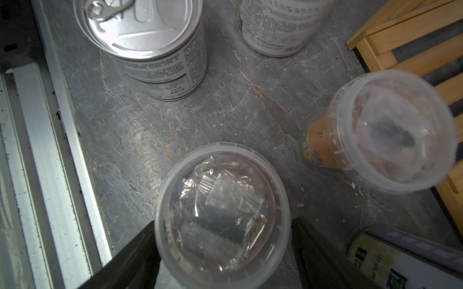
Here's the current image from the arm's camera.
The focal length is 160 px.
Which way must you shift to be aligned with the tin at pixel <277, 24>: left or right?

Right

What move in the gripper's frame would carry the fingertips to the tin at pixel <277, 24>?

Right 3.9 centimetres, up 10.7 centimetres and forward 9.5 centimetres

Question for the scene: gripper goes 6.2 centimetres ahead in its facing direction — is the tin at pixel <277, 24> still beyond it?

Yes

